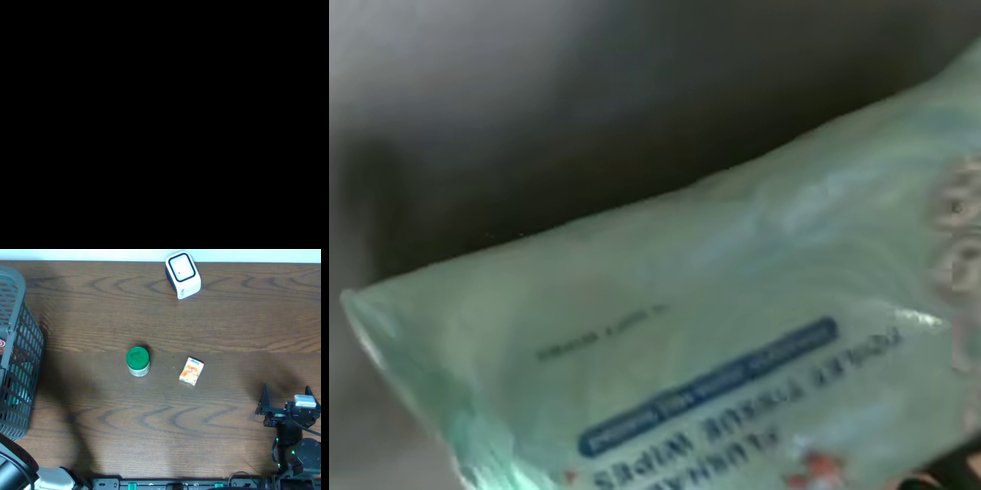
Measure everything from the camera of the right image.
Find the depth of the wipes pack at (722, 341). Give it in inches. Return JSON.
Answer:
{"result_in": 4.3}
Is pixel (798, 79) less than 2 inches from the camera? Return JSON.
Answer:
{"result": false}
How far from the camera would you say pixel (497, 308) is, in inches? Return JSON.
Answer:
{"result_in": 4.0}
